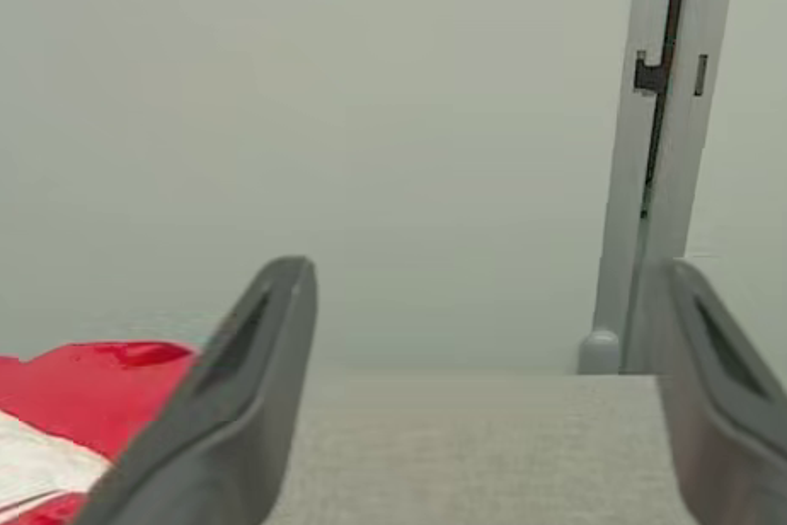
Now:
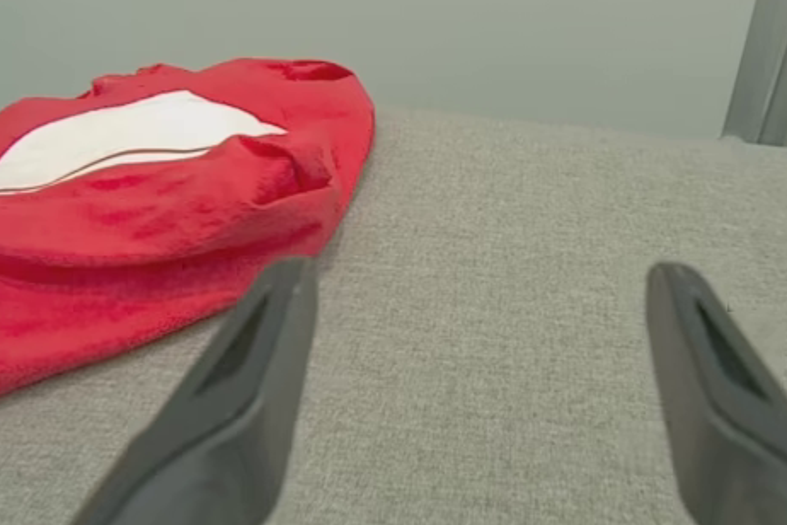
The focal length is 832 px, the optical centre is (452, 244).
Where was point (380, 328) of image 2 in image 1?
out of view
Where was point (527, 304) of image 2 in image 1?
out of view
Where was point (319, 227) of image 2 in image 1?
out of view
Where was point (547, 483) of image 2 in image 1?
out of view
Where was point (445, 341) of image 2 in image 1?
out of view
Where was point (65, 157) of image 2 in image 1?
out of view
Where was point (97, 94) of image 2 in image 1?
out of view
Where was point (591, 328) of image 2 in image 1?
out of view
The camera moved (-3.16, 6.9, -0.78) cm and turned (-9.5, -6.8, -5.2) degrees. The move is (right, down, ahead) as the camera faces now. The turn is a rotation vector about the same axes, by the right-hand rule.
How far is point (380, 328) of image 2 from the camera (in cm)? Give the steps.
Match in image 1: out of view, so can't triangulate
Depth by eye ≈ 29.4 cm
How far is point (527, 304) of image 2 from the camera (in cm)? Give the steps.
Match in image 1: out of view, so can't triangulate
Depth by eye ≈ 30.7 cm
